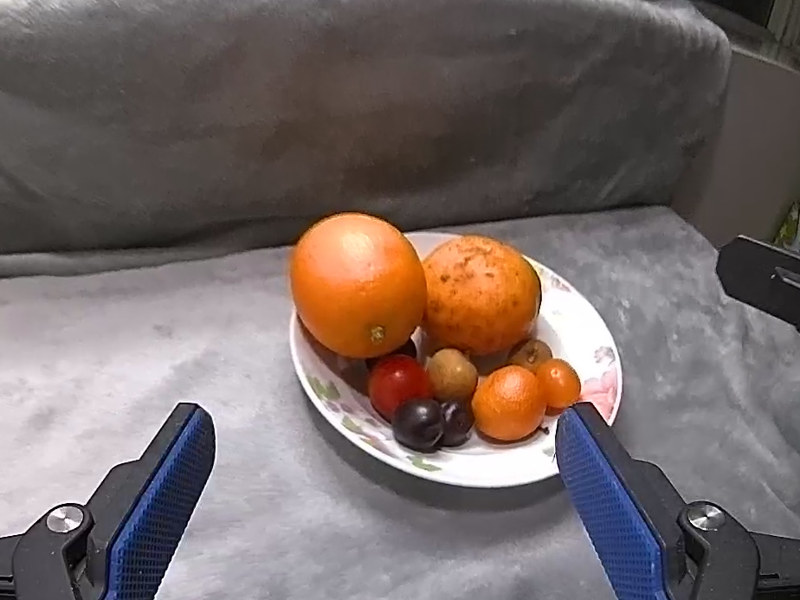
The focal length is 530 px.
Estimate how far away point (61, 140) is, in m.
0.258
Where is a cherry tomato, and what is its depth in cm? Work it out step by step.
Position in the image: (398, 385)
Opposite edges: (369, 399), (423, 368)
Size in the image = √((423 − 369)² + (399 − 368)²) = 62 px
Real size ≈ 3.0 cm
Depth = focal length × real size / size in the image = 530 × 3.0 / 62 = 25.6 cm
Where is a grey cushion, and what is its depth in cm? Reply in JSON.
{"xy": [223, 91], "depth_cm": 27.6}
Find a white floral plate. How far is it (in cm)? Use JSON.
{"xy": [578, 338], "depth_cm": 29.5}
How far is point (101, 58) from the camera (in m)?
0.239
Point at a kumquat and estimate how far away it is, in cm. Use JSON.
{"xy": [558, 383], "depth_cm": 25.5}
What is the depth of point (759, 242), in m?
0.123
